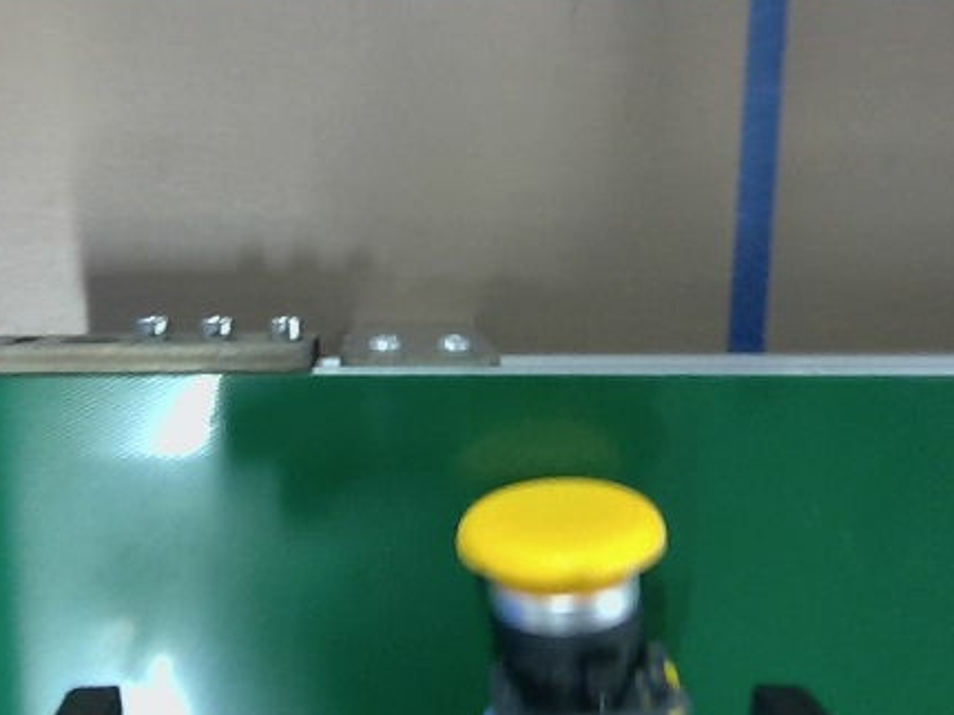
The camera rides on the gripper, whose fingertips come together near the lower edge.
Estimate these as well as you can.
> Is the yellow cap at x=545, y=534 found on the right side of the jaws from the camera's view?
yes
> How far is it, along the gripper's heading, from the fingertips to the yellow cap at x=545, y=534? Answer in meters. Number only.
0.052
